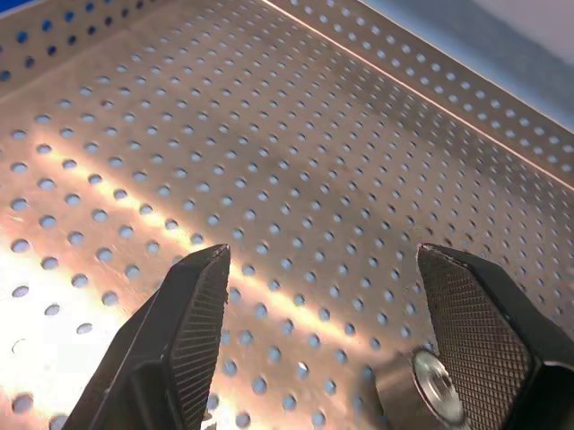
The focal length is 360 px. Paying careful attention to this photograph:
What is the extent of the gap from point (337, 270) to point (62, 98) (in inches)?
7.67

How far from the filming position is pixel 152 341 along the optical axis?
6.1 centimetres

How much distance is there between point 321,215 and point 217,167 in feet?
0.242

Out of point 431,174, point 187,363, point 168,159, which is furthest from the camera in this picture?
point 431,174

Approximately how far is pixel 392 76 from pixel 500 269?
0.314 meters

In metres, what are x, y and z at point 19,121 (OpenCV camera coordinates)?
(-0.145, -0.052, 0.193)

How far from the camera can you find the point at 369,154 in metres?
0.279

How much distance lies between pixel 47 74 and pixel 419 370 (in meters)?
0.264

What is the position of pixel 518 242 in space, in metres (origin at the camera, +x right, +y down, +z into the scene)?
(0.195, 0.022, 0.290)

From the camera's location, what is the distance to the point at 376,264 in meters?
0.229

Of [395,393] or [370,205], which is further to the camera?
[370,205]

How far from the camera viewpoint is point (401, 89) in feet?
1.132

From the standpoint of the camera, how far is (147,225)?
18.9 centimetres

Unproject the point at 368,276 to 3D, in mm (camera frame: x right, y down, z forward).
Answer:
(53, 37, 220)

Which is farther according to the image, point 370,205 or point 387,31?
point 387,31

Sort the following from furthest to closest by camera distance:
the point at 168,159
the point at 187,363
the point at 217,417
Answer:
the point at 168,159 > the point at 217,417 > the point at 187,363

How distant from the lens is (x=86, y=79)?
22.4 centimetres

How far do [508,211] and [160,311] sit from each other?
32.4 centimetres

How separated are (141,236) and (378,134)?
206 millimetres

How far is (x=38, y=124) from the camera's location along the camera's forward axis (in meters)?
0.196

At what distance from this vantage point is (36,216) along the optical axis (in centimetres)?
17.2

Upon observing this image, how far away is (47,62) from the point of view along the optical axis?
210 millimetres

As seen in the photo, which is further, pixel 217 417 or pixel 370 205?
pixel 370 205
